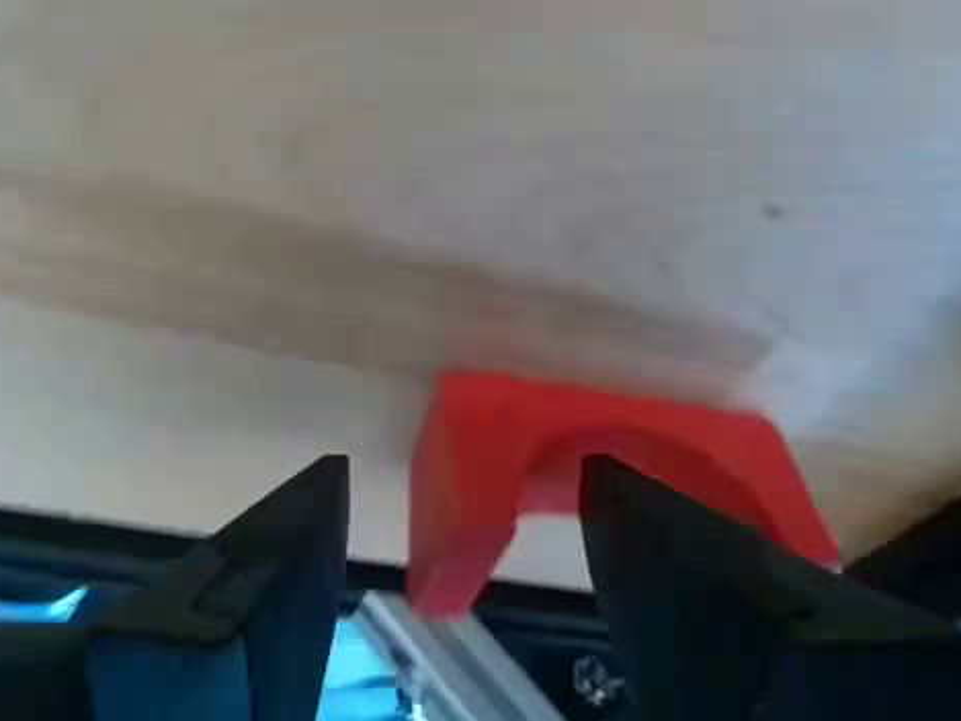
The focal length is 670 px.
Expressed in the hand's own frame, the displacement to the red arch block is 1 cm right, 1 cm up and 0 cm back.
